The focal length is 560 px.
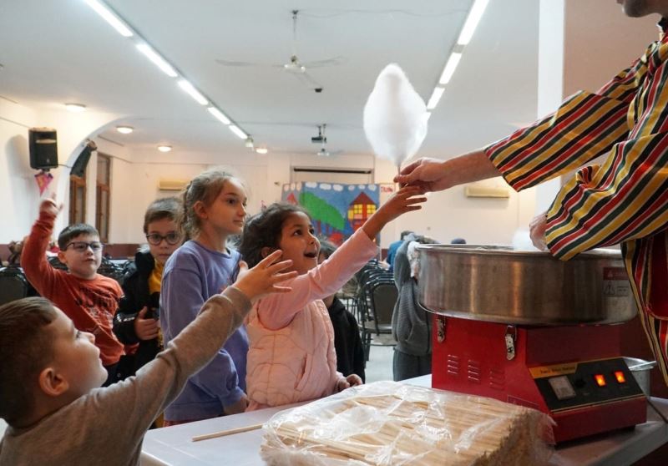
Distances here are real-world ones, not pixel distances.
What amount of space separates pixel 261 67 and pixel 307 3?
1757 mm

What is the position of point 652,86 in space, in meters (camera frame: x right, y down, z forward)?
(0.59, -0.27, 1.02)

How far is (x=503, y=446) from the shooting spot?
907 mm

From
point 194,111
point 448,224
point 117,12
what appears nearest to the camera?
point 117,12

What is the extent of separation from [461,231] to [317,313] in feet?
37.5

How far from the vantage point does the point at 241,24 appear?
482 centimetres

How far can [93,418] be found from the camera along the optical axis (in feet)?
3.01

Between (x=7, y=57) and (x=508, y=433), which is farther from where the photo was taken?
(x=7, y=57)

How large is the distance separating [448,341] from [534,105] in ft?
22.9

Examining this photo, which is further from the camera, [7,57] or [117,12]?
[7,57]

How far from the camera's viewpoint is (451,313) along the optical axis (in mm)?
1196

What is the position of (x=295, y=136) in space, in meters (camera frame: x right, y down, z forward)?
(-0.72, -1.80, 10.38)

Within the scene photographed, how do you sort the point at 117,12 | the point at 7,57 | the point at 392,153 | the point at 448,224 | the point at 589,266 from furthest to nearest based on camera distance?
the point at 448,224, the point at 7,57, the point at 117,12, the point at 392,153, the point at 589,266

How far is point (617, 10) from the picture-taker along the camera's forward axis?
2043 mm

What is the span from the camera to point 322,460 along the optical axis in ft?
2.80

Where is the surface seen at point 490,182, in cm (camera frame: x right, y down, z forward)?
(350, -113, 1245)

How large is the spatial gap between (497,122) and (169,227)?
7.29m

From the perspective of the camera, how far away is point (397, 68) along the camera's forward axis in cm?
175

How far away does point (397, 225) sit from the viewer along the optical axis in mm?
12547

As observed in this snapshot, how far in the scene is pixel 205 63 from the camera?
5.93 metres

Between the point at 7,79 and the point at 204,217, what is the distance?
20.1 ft

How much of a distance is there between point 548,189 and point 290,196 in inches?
377

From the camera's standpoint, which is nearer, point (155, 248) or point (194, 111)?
point (155, 248)
